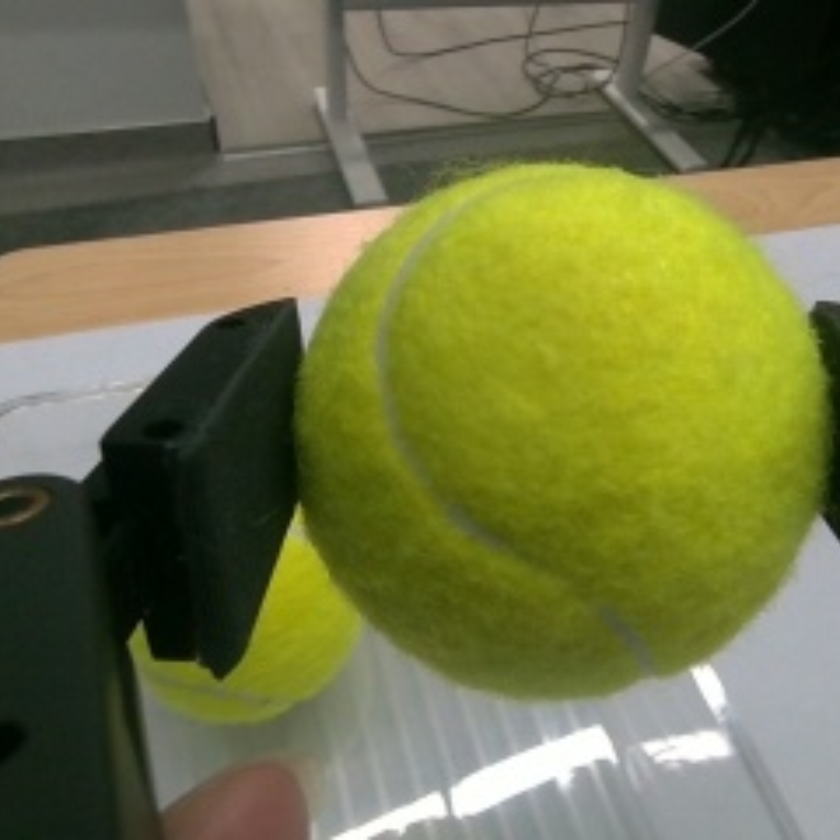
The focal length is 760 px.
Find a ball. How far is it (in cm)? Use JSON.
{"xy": [558, 428], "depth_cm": 8.4}
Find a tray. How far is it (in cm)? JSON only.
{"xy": [26, 418], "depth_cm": 21.0}
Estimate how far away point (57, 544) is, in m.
0.068
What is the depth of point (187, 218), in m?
1.531
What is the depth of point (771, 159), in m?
1.984
